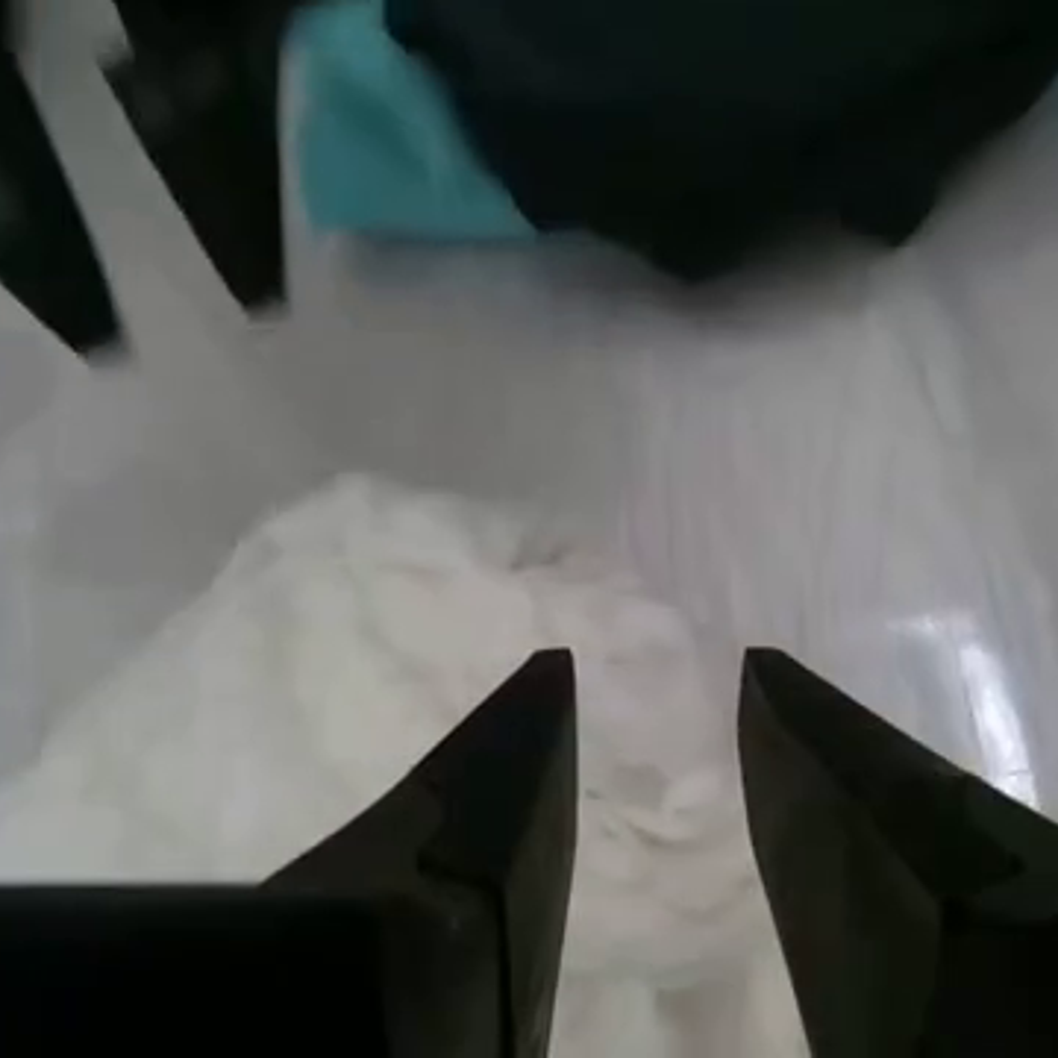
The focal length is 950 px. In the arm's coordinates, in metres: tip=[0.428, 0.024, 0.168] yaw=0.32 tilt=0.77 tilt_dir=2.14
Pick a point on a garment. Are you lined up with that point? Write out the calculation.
Garment: at (686, 121)
Going straight down, the gripper lands at: (747, 821)
Gap right in the picture ≈ 0.000 m
Gap up in the picture ≈ 0.183 m
Picture right, in the arm's axes = (cos(yaw), sin(yaw)) = (cos(0.32), sin(0.32)) = (0.949, 0.315)
Picture up, in the arm's axes = (-sin(yaw), cos(yaw)) = (-0.315, 0.949)
Move = gap right × picture right + gap up × picture up = 0.000 × (0.949, 0.315) + 0.183 × (-0.315, 0.949) = (-0.058, 0.174) m
Goal = tip + move = (0.428, 0.024) + (-0.058, 0.174) = (0.370, 0.198) m
Length of the move = √((-0.058)² + 0.174²) = 0.183 m
Lined up (within 0.02 m)? 0.183 ≥ 0.02, so no
